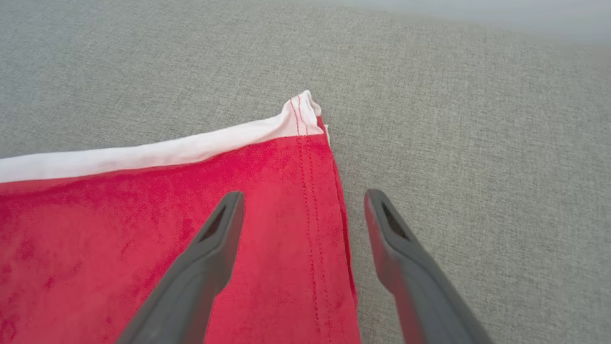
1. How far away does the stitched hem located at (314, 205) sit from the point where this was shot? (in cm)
16.5
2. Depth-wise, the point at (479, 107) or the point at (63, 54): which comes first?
point at (479, 107)
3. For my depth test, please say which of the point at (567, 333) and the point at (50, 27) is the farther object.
point at (50, 27)
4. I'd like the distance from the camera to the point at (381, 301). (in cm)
14.5
